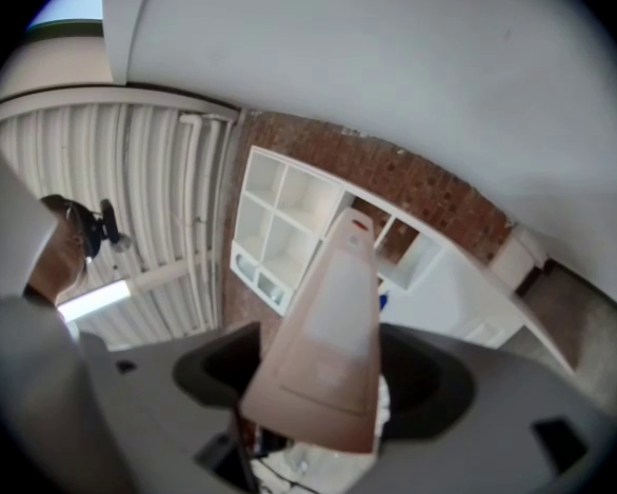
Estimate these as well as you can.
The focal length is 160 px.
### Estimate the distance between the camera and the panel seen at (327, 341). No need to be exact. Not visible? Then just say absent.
3 inches.

